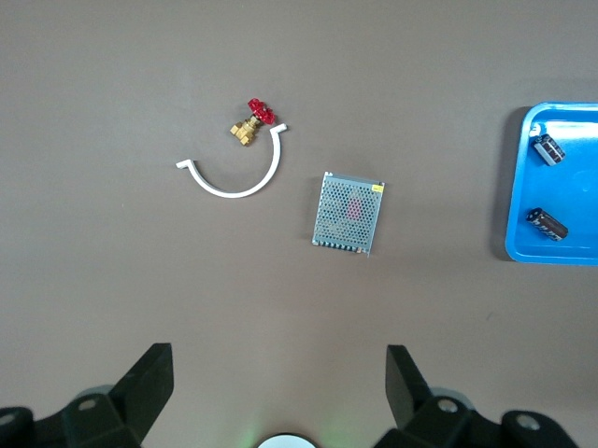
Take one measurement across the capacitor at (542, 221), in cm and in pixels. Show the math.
Actual size ≈ 7.0 cm
Edges: (530, 212), (564, 237)
Size in the image = √((564 − 530)² + (237 − 212)²) = 42 px
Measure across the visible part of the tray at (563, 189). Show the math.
Actual size ≈ 26.5 cm
Edges: (551, 103), (551, 263)
Size in the image = 263 − 103 = 160 px
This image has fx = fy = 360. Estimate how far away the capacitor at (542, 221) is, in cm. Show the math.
Depth = focal length × actual size ÷ size in the image = 360 × 7.0 ÷ 42 = 60.0 cm
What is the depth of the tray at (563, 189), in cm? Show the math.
Depth = focal length × actual size ÷ size in the image = 360 × 26.5 ÷ 160 = 59.6 cm
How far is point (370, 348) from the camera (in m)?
0.69
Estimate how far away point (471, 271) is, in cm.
65.3
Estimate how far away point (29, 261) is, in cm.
68.9
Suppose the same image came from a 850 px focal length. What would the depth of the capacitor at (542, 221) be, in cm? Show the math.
Depth = focal length × actual size ÷ size in the image = 850 × 7.0 ÷ 42 = 141.7 cm
